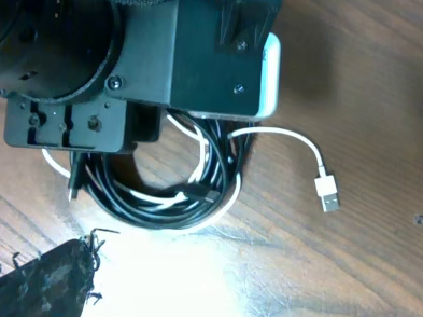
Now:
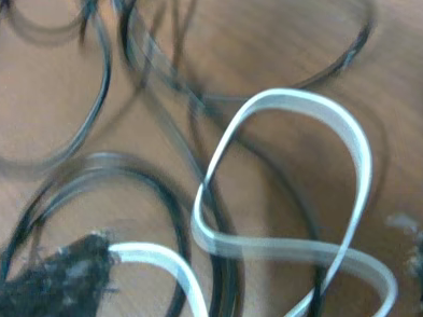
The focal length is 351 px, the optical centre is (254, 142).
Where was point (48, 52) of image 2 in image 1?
out of view
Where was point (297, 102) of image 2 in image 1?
out of view
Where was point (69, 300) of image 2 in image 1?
on the gripper
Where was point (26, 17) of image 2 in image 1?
out of view
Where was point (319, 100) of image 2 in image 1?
out of view
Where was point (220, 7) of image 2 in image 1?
out of view
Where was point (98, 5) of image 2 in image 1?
out of view
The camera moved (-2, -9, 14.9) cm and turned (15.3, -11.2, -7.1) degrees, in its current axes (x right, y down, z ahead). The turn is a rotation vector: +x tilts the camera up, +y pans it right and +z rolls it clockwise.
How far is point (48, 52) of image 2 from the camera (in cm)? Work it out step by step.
Match in image 1: out of view, so can't triangulate
Depth by eye ≈ 27.0 cm
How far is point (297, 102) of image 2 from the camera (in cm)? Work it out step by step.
Match in image 1: out of view, so can't triangulate
Depth by eye ≈ 21.3 cm
